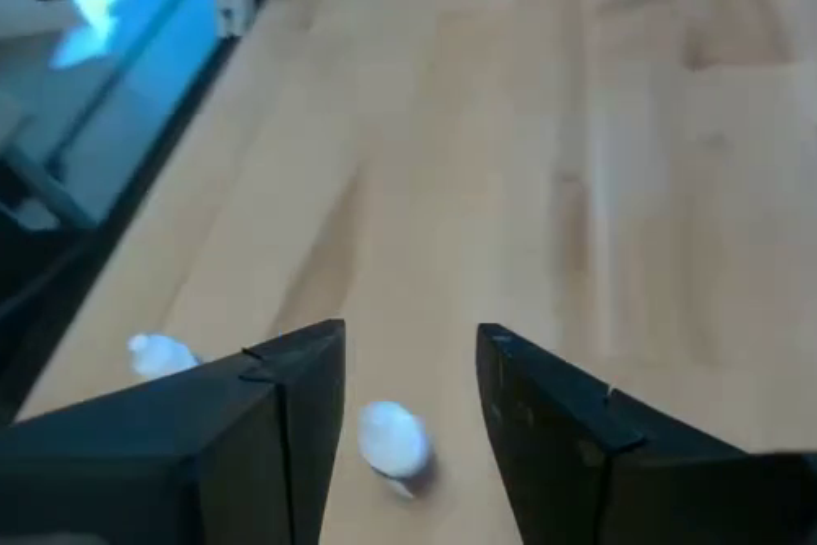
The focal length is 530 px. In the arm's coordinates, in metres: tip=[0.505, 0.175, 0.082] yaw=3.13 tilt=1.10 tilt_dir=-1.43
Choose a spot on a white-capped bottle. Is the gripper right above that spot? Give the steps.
White-capped bottle: pixel (392, 441)
Where the gripper would land: (469, 470)
Error right in the picture ≈ -0.016 m
Error up in the picture ≈ -0.003 m
Picture right, in the arm's axes = (cos(yaw), sin(yaw)) = (cos(3.13), sin(3.13)) = (-1.000, 0.012)
Picture up, in the arm's axes = (-sin(yaw), cos(yaw)) = (-0.012, -1.000)
Move = error right × picture right + error up × picture up = -0.016 × (-1.000, 0.012) + (-0.003) × (-0.012, -1.000) = (0.016, 0.003) m
Target = tip + move = (0.505, 0.175) + (0.016, 0.003) = (0.521, 0.178) m
Length of the move = √(0.016² + 0.003²) = 0.016 m
Lined up (within 0.02 m)? 0.016 < 0.02, so yes
